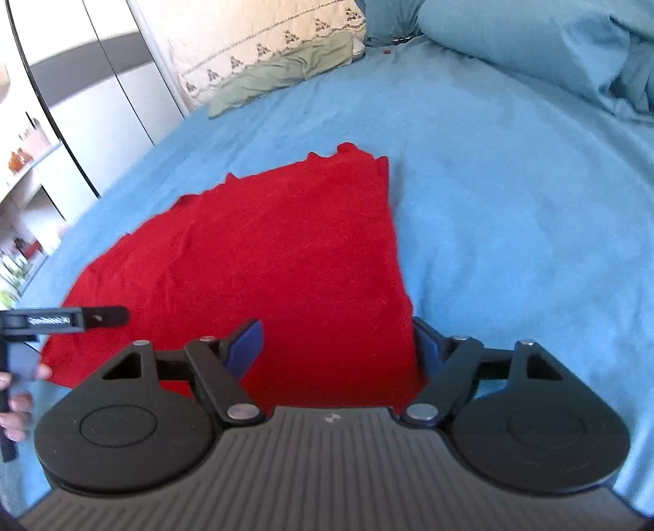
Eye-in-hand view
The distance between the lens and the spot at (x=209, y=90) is 1.389 m.
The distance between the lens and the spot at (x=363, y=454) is 0.047 m.
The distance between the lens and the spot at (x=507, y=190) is 0.174 m.
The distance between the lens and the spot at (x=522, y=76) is 0.292 m.
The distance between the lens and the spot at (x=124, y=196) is 0.669 m.
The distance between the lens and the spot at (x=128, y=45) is 1.147 m.
